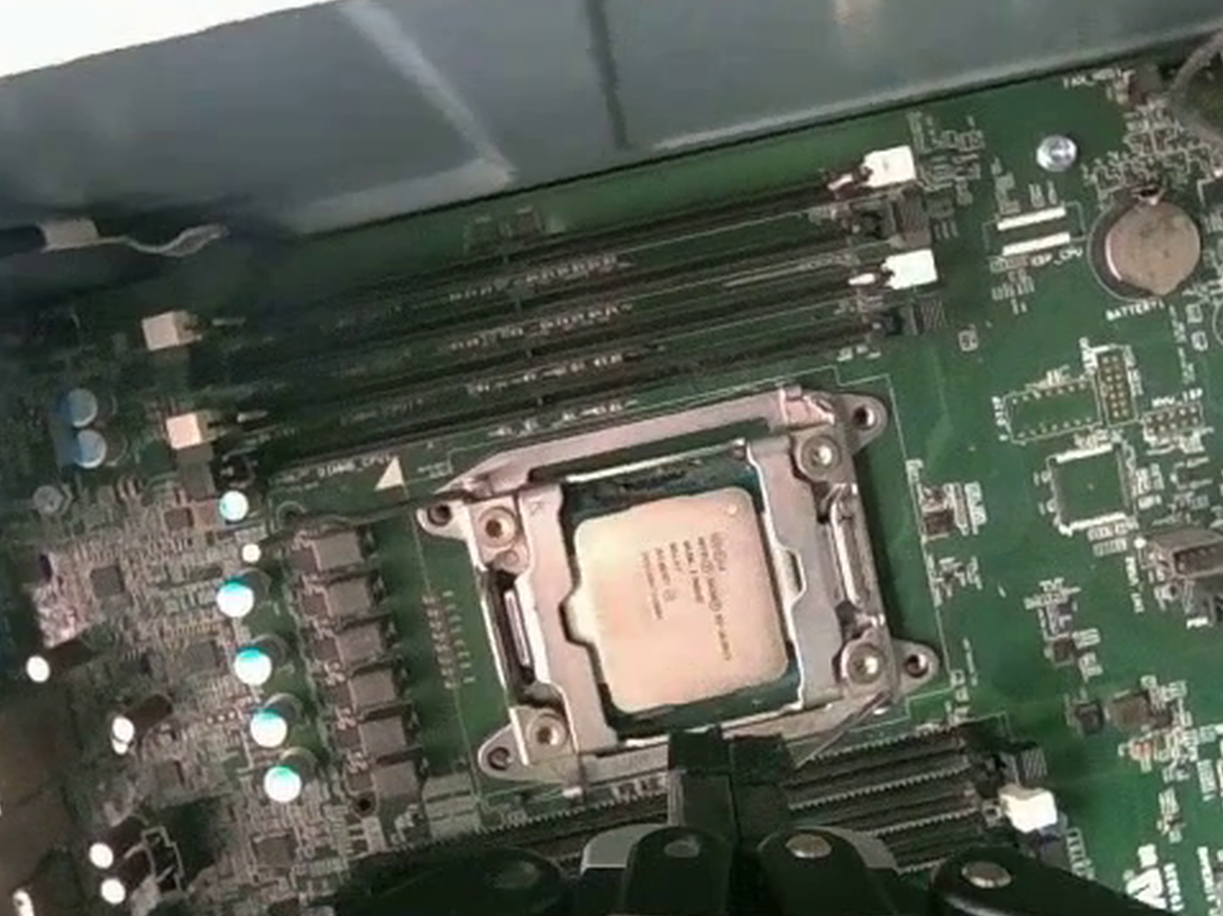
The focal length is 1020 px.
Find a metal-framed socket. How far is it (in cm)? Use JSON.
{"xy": [835, 454], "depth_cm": 21.5}
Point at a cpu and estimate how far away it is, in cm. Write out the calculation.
Location: (669, 597)
Edge pixels: (646, 501), (697, 703)
Apparent size = √((697 − 646)² + (703 − 501)²) = 208 px
Physical size ≈ 4.5 cm
Depth = focal length × physical size ÷ apparent size = 1020 × 4.5 ÷ 208 = 22.1 cm
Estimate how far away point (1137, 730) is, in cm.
22.7
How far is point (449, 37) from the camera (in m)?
0.12
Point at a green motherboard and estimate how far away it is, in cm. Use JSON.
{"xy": [1104, 454], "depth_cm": 22.3}
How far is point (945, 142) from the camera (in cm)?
21.9
